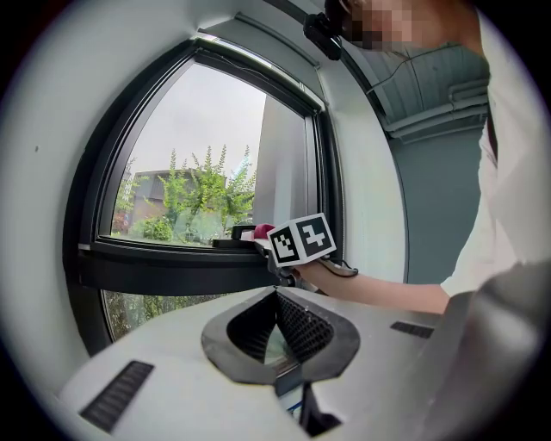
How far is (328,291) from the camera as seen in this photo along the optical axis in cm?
18.4

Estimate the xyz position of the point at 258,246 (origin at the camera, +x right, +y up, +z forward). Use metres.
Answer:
(-0.036, -0.061, 0.303)

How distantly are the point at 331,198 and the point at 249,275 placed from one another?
439 mm

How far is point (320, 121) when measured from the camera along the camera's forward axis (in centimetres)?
57.9

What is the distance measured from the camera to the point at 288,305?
0.279 ft

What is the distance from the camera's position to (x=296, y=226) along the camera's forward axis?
0.18m

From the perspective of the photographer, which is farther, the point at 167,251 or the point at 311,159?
the point at 311,159

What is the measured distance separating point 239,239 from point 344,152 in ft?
1.91

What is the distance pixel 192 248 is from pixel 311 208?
0.47 m

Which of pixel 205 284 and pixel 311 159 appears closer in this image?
pixel 205 284

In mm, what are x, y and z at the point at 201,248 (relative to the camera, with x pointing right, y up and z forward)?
(-160, -61, 266)

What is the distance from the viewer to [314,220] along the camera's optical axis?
0.19 metres

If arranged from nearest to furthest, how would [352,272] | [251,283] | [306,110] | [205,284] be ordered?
[352,272] → [205,284] → [251,283] → [306,110]

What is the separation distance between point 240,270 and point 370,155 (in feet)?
2.04

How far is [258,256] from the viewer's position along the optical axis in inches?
12.26

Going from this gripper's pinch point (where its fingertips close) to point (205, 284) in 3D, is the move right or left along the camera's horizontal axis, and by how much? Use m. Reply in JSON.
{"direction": "left", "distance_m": 0.155}

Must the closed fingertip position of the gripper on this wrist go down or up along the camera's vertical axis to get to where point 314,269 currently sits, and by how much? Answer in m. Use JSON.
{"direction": "down", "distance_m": 0.025}

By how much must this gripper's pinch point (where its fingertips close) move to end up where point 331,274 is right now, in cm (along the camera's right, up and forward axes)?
(8.3, -3.0, 7.5)

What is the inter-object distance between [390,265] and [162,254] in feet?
2.06

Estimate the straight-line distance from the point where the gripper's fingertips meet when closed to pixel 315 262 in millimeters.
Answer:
107

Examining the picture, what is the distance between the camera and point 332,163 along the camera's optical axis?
533 mm

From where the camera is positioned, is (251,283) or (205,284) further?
(251,283)

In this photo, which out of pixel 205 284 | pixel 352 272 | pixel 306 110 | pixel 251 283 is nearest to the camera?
pixel 352 272

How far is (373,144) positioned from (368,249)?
1.396ft

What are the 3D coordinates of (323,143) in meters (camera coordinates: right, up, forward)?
(0.240, 0.377, 0.554)

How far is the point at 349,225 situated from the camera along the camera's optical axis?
479 mm

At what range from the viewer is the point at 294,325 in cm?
7.8
